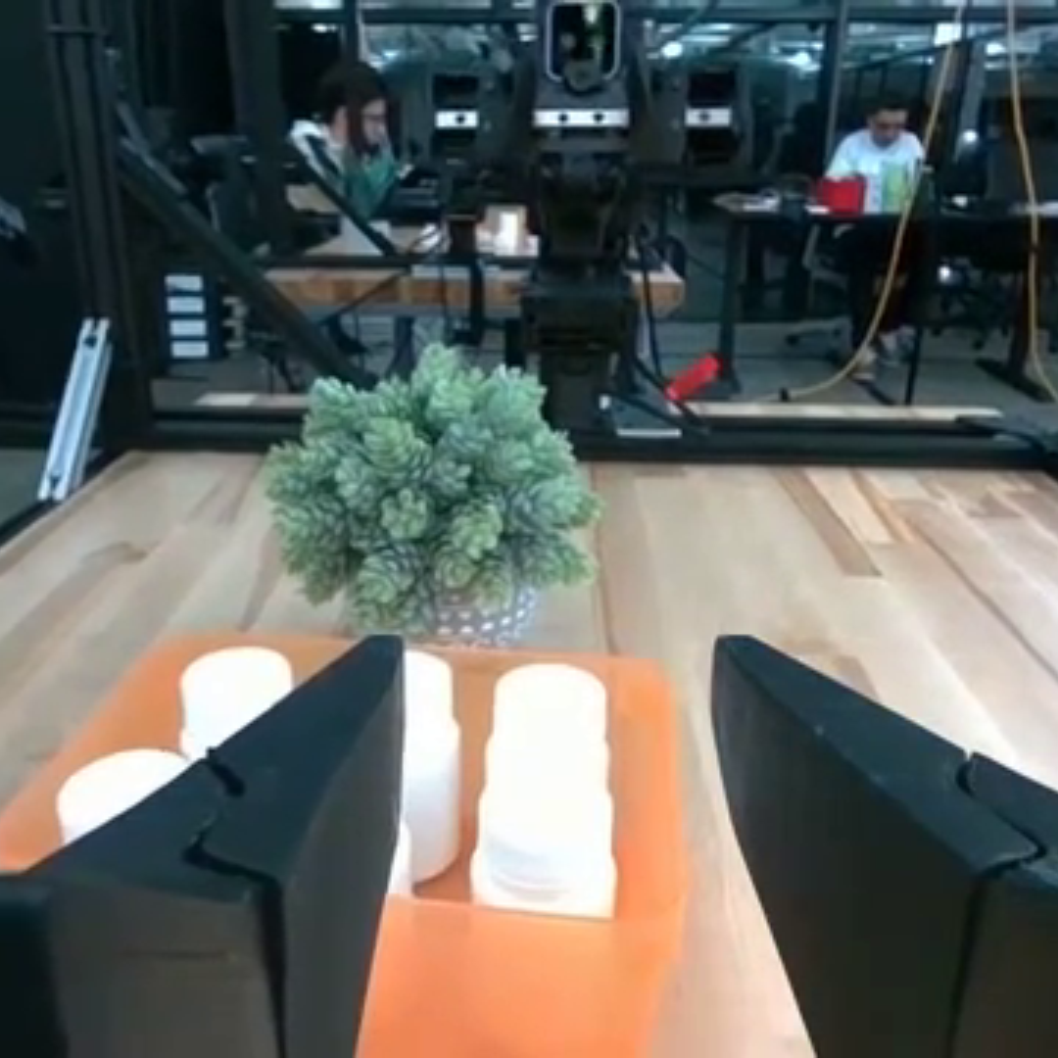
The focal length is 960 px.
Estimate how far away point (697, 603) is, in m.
0.525
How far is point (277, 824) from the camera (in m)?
0.065
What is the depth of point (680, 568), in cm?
57.0
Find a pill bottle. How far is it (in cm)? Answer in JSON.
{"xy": [542, 868], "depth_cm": 23.8}
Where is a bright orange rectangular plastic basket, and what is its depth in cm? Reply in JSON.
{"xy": [498, 983], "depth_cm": 23.3}
